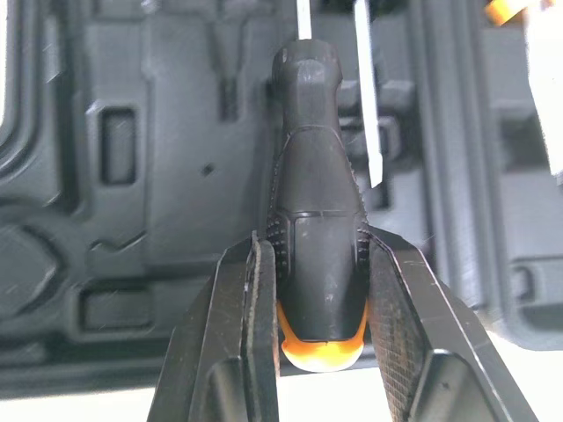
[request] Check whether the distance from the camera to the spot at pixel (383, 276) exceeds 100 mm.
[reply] No
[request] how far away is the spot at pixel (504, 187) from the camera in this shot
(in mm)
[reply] 127 mm
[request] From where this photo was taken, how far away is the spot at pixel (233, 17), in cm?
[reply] 13.3 cm
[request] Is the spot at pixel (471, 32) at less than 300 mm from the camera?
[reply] Yes
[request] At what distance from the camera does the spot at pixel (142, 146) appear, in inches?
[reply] 5.0 in
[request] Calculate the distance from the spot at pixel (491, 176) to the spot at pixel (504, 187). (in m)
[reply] 0.007 m
